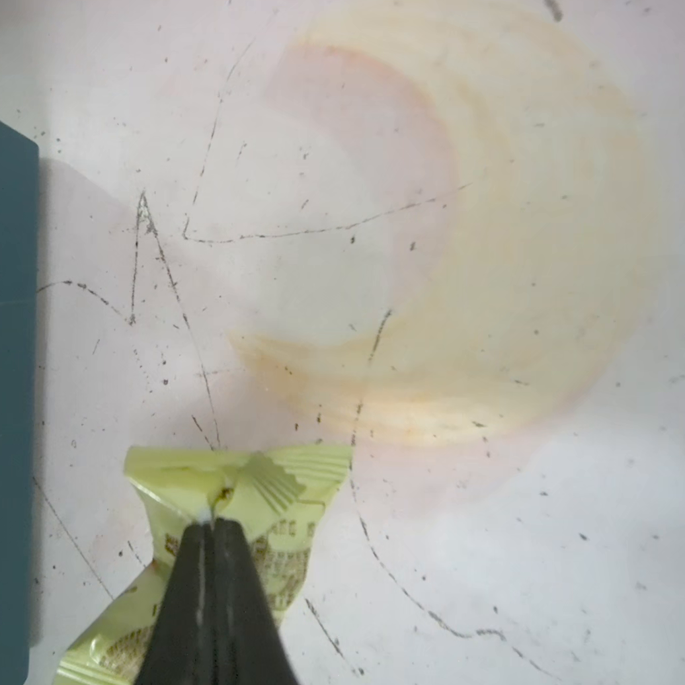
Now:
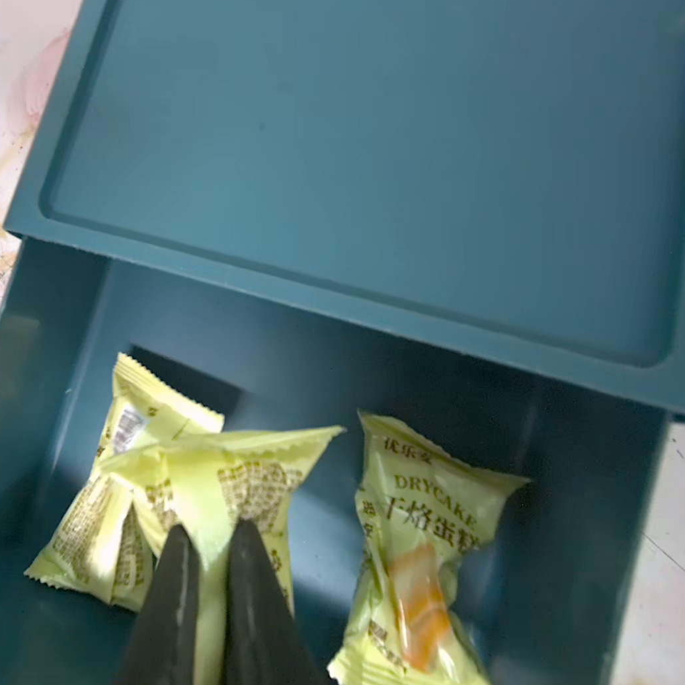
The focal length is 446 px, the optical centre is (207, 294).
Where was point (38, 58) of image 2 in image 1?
out of view
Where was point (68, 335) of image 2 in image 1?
out of view
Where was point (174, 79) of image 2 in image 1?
out of view
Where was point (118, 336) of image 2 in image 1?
out of view
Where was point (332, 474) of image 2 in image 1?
out of view
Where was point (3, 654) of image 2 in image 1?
out of view
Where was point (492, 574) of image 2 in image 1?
out of view
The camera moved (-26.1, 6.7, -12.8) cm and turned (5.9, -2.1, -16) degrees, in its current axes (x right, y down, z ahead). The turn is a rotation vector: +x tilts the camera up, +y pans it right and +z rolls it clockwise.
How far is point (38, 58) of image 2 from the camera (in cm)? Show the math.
In image 1: out of view, so can't triangulate
Depth by eye: about 45.1 cm
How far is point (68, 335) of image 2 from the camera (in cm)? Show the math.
In image 1: out of view, so can't triangulate
Depth by eye: about 18.7 cm
